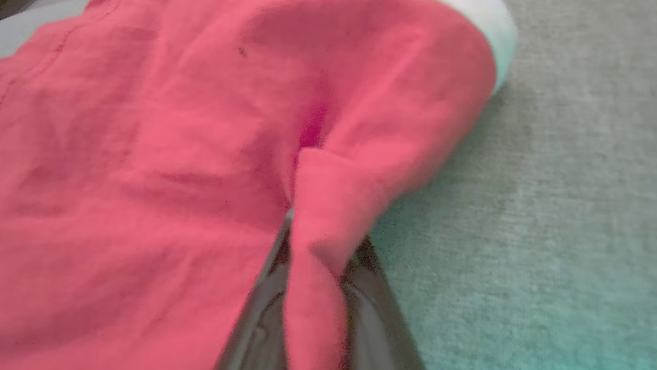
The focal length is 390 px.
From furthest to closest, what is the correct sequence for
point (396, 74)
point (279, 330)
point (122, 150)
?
1. point (122, 150)
2. point (396, 74)
3. point (279, 330)

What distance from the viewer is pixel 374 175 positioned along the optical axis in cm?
8.3

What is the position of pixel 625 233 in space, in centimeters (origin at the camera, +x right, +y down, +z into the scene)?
(6.5, 1.1, 8.5)

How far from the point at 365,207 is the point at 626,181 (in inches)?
2.52

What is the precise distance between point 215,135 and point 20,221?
0.183 ft

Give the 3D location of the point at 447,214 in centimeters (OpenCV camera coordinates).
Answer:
(3.0, 0.7, 10.0)

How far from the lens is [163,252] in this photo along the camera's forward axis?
0.094 m

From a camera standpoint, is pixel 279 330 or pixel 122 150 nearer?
pixel 279 330

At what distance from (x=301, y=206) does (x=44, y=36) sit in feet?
0.396

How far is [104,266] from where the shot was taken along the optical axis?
92mm

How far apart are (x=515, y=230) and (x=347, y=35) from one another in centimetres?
6.2

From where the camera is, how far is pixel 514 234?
0.092 meters

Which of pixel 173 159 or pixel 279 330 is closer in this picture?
pixel 279 330

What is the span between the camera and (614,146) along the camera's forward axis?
0.098 meters

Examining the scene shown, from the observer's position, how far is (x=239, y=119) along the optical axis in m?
0.101

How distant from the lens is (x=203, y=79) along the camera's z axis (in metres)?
0.107

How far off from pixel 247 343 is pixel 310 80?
0.211 feet

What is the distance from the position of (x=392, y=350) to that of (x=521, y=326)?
36mm

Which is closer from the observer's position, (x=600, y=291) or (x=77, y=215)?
(x=600, y=291)

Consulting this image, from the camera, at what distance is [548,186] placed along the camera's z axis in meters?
0.097

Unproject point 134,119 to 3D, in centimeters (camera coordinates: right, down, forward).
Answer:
(-5.8, -2.0, 11.5)

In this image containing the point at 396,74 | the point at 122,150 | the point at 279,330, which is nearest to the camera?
the point at 279,330

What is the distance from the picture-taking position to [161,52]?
12.3cm
